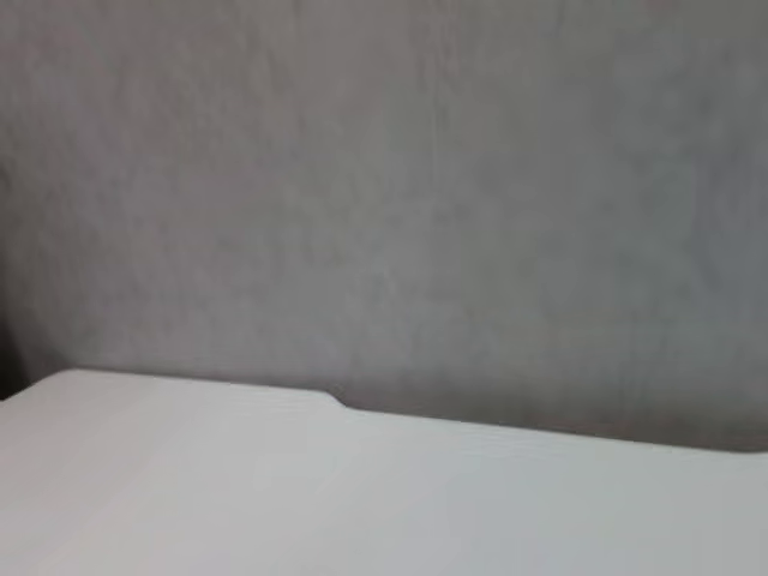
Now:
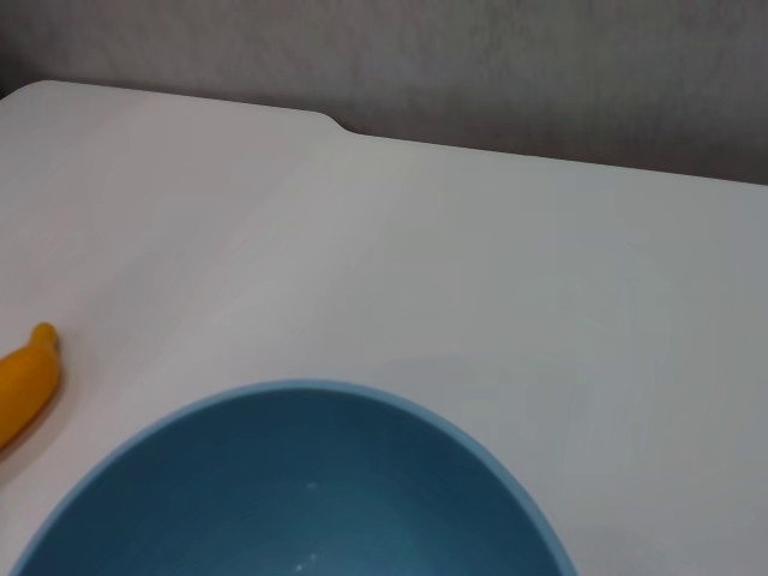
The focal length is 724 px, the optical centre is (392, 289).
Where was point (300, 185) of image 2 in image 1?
[300, 457]
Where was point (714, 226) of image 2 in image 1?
[682, 492]
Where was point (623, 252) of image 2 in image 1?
[601, 518]
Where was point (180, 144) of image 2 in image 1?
[190, 421]
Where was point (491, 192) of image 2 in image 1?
[477, 461]
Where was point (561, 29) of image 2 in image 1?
[527, 320]
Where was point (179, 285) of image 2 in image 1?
[179, 556]
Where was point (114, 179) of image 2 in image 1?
[126, 455]
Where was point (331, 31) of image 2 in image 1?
[333, 322]
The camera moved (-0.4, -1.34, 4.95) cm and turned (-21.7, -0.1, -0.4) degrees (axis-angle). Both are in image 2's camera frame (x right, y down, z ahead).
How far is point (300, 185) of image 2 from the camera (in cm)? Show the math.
Same point in image 1: (300, 457)
Lens distortion: small
Corrected for the turn = (300, 457) rotated by (21.7, 0.1, 0.4) degrees = (302, 178)
Parallax in y = 178 - 185 = -7 px, too small to triangulate
Depth by eye ≈ 54.2 cm
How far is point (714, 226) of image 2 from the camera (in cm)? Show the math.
Same point in image 1: (682, 492)
Lens distortion: small
Corrected for the turn = (682, 492) rotated by (21.7, 0.1, 0.4) degrees = (674, 214)
Parallax in x = 674 - 714 = -40 px
Pixels from centre = 674 - 392 = 282 px
Depth = (focal length · move right - pixels from centre · move ahead) / parallax = (724 · (-0.4) - 282 · 4.95) / (-40) = (-289.6 - 1395.9) / (-40) = -1685.5 / (-40) = 42.1 cm
